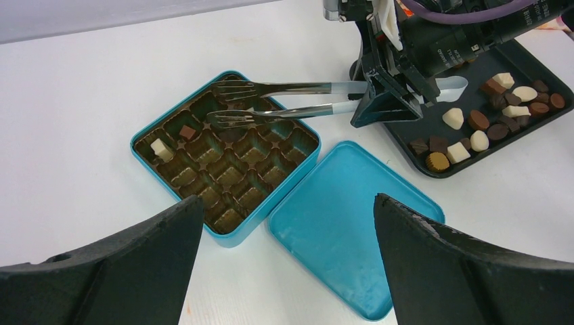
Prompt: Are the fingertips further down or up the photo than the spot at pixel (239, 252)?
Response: up

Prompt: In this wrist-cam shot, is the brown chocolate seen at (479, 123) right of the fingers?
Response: yes

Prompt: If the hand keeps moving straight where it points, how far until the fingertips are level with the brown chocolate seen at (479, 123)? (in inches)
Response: 10.2in

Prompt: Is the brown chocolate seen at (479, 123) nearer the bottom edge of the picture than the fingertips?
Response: no

